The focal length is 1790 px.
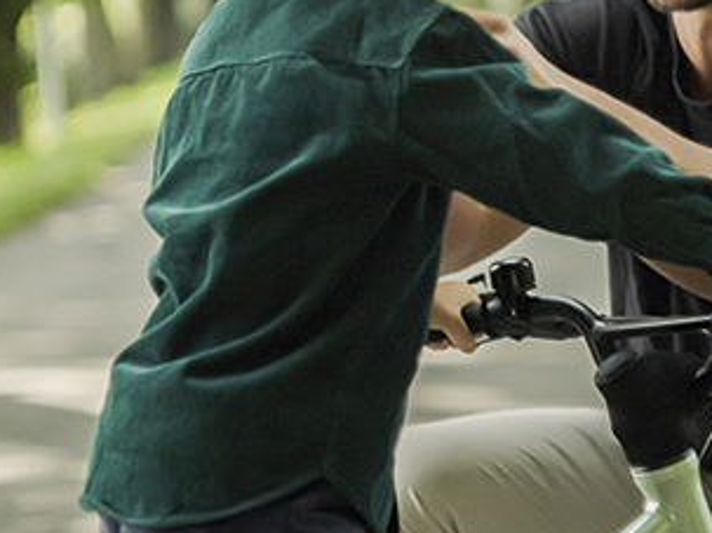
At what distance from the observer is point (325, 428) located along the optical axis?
2.01 metres

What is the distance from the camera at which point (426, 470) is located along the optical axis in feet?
9.25

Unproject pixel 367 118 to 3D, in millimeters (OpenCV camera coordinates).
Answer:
(13, -163, 1965)

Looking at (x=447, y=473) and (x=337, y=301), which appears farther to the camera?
(x=447, y=473)

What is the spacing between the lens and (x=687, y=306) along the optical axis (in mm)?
2938

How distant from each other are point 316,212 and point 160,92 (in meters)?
32.6

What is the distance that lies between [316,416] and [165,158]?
15.7 inches

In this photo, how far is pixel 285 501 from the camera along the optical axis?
6.61 feet

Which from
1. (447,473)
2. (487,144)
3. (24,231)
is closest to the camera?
(487,144)

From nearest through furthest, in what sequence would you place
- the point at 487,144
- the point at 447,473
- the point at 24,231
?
the point at 487,144 < the point at 447,473 < the point at 24,231

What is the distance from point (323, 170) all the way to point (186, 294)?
235 mm

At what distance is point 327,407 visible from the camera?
6.59 ft

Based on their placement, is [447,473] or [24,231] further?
[24,231]

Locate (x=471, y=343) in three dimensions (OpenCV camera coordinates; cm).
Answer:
(17, 11, 260)

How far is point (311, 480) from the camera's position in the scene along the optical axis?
201 cm

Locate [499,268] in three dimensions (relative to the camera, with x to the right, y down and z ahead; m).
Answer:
(0.20, 0.00, 2.47)

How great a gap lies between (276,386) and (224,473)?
4.3 inches

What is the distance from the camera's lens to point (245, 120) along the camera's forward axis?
6.65 ft

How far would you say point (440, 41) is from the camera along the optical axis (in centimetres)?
198

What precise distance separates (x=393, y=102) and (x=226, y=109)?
213 millimetres

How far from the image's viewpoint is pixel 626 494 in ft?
9.53

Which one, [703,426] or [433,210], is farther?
[703,426]

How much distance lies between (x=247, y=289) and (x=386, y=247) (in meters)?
0.17
